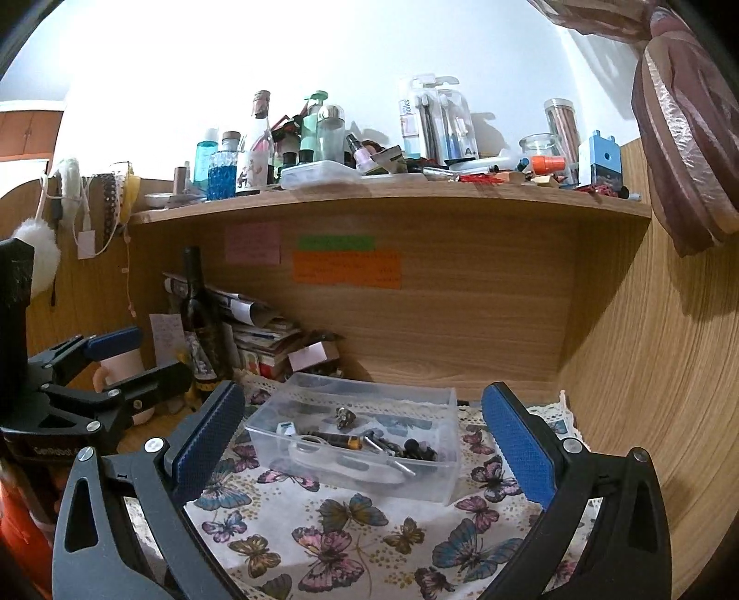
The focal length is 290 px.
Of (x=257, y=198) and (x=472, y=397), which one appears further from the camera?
(x=472, y=397)

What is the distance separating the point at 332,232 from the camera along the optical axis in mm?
502

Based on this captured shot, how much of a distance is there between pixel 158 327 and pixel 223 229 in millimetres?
256

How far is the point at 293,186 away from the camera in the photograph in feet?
0.868

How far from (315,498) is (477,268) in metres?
0.419

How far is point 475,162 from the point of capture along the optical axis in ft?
0.903

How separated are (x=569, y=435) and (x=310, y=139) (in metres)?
0.619

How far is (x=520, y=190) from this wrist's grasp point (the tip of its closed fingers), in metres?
0.222

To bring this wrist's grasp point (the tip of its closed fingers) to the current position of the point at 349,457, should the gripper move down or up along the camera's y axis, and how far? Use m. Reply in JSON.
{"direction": "down", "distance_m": 0.127}

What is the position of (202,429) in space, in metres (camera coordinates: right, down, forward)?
(-0.052, 0.040, 0.076)

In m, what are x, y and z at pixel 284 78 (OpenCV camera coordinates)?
(-0.170, -0.498, 0.460)

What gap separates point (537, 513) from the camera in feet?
0.720

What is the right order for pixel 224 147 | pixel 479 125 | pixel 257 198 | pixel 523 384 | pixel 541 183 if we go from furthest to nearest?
pixel 523 384 > pixel 479 125 > pixel 224 147 > pixel 257 198 > pixel 541 183

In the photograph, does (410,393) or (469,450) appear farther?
(410,393)

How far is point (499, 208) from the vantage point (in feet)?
1.017

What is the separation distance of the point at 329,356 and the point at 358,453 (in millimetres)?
241

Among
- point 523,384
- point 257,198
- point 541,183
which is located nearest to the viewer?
point 541,183

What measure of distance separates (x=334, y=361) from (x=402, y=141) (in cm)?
42.9

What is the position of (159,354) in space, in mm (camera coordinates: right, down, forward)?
(-411, 98, 463)

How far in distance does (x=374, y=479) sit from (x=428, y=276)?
33.0 centimetres

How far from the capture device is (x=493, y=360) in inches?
18.73

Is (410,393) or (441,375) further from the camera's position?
(441,375)

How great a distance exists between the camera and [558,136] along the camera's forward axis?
0.882 feet

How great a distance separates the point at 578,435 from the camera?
0.286 metres

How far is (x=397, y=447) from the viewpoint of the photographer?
35.3cm

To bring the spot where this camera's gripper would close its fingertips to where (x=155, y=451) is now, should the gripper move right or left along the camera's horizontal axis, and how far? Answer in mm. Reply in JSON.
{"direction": "left", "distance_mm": 62}

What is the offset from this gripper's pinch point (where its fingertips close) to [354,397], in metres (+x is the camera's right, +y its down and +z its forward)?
(-0.015, 0.115, 0.329)
